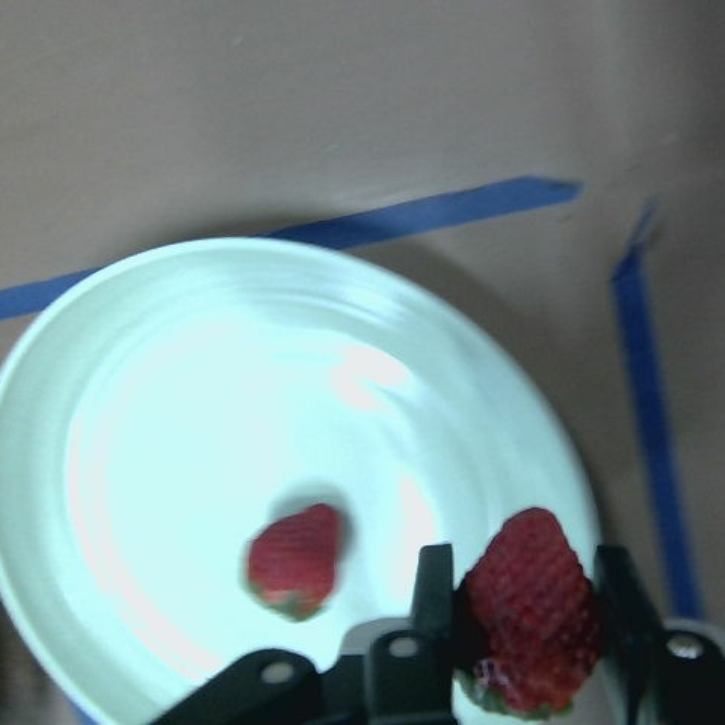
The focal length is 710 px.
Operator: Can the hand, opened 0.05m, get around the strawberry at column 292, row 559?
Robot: yes
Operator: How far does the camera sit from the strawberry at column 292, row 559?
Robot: 0.224m
